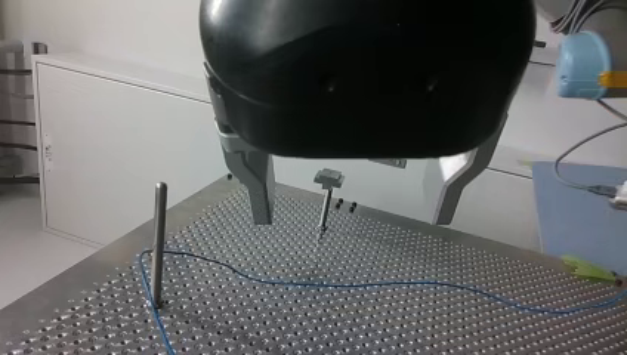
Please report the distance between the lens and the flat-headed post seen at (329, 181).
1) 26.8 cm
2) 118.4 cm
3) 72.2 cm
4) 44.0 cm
3) 72.2 cm
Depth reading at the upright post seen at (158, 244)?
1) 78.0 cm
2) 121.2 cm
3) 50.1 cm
3) 50.1 cm
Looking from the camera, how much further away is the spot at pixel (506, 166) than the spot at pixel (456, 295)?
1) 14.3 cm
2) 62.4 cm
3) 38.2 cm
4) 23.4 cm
2) 62.4 cm
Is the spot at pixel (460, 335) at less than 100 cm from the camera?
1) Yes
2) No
1) Yes
